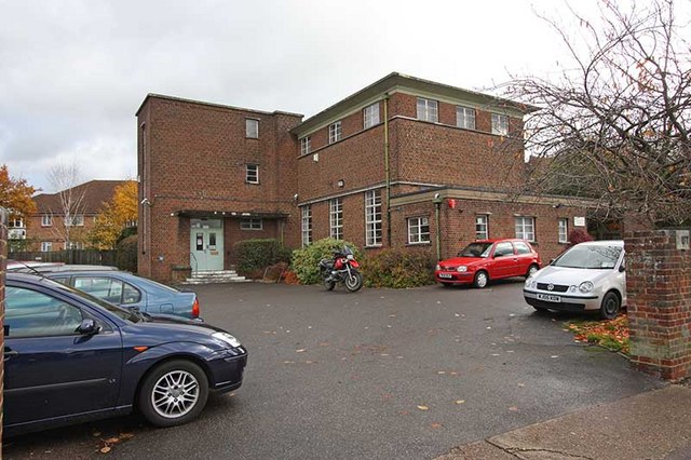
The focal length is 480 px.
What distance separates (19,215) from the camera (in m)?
39.0

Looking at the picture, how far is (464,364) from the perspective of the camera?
6258mm

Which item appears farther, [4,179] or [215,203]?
[4,179]

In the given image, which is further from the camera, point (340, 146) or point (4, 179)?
point (4, 179)

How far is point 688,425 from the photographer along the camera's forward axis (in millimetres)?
4180

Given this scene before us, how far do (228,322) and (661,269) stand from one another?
25.6ft

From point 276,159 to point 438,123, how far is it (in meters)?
9.77

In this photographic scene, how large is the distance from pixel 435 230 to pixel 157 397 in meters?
14.1

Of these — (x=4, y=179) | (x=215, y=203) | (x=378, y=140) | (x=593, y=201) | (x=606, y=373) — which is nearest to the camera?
(x=606, y=373)

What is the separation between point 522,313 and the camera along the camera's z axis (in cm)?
991

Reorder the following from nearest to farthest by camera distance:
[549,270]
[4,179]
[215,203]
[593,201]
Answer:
[593,201] < [549,270] < [215,203] < [4,179]

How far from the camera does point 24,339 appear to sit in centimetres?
379

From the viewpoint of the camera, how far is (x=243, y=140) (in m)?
25.3

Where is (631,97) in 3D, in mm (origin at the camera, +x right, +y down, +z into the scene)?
(3741, -1733, 6281)

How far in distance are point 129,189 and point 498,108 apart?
1475 inches

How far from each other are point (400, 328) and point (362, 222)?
1284 centimetres

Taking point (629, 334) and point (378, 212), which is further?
point (378, 212)

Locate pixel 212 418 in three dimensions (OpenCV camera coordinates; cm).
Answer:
(-123, 174, 442)

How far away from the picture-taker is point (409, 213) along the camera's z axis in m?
18.6

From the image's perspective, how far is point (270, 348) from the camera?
7441 mm

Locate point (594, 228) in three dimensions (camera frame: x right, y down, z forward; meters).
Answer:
(12.69, -0.08, 24.45)

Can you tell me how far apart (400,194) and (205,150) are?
35.5 ft

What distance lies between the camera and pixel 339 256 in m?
16.0
